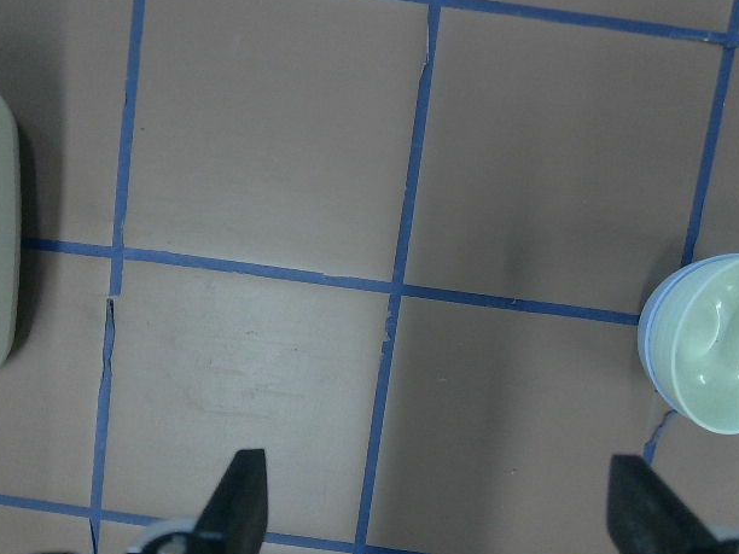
**Question:** Compare the depth of the spot at pixel (158,445) and the spot at pixel (632,464); which is closer to the camera?
**Answer:** The spot at pixel (632,464).

**Question:** Measure how far the spot at pixel (428,386) and the spot at pixel (196,260) are from each other.
**Answer:** 230 mm.

**Question:** How much distance separates the camera from the spot at pixel (283,200)?
**Answer:** 477 mm.

**Question:** What distance is the spot at pixel (735,39) from the camera at?
**Answer:** 457 mm.

**Question:** Estimate the true distance between the spot at pixel (283,200) and the spot at pixel (735,39).
**Answer:** 396 mm.

